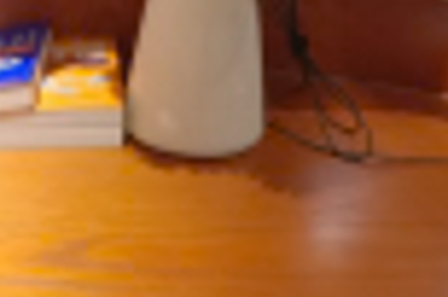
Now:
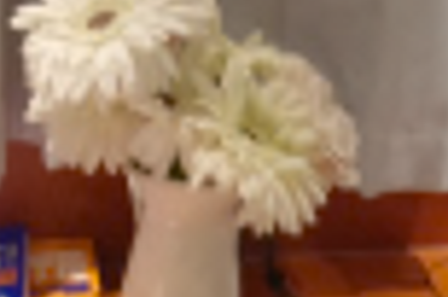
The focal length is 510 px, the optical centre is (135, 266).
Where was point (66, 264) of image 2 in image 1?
[86, 48]
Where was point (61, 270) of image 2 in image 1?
[79, 52]
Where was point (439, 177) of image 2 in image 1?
out of view
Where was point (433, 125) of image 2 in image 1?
out of view
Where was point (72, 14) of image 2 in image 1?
out of view
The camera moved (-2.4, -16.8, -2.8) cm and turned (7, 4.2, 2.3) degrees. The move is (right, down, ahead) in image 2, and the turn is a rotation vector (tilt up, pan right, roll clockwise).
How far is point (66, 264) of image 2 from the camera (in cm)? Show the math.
Same point in image 1: (86, 48)
Lens distortion: too large to triangulate
Depth: about 57.3 cm
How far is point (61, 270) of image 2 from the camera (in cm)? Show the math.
Same point in image 1: (79, 52)
Lens distortion: too large to triangulate
Depth: about 56.2 cm
